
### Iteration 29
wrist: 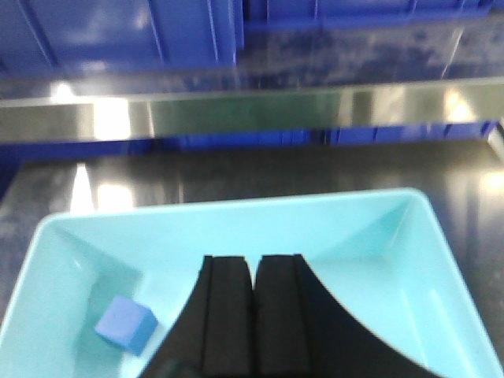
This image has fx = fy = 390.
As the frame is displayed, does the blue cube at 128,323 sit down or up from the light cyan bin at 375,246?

down


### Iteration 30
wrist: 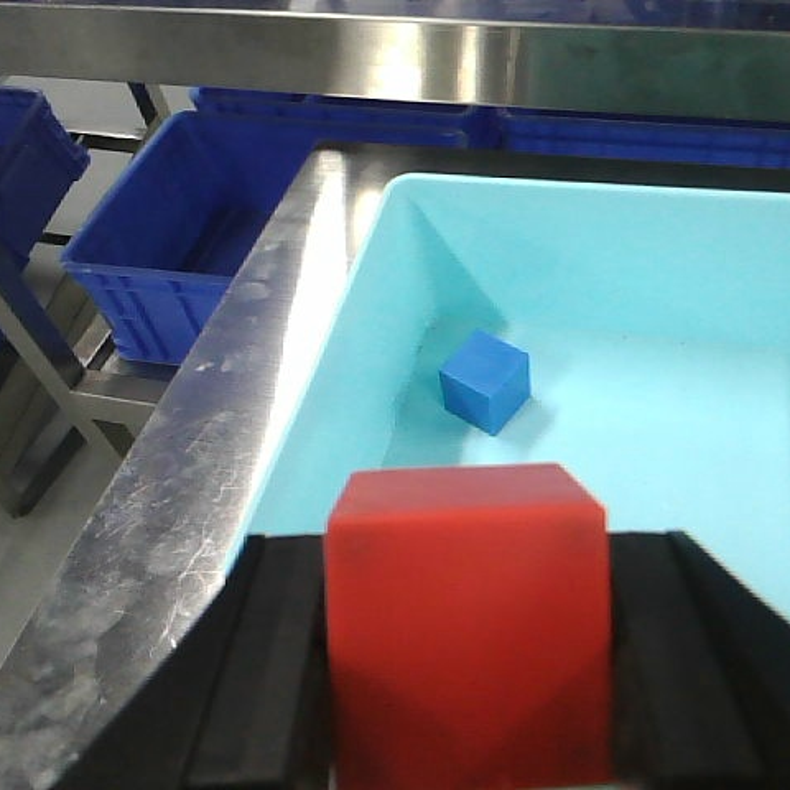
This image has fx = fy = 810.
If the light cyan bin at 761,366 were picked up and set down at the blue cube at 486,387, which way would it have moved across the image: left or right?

left

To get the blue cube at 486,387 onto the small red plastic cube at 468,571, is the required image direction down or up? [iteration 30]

down

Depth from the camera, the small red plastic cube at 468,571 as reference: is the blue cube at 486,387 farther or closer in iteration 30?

farther

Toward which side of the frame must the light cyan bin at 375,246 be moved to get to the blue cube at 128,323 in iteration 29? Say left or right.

left

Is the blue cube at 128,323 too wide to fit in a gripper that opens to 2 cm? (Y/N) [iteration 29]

Y

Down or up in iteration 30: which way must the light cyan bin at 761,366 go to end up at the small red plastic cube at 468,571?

down

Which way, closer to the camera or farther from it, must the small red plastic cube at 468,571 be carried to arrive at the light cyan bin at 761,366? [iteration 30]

farther

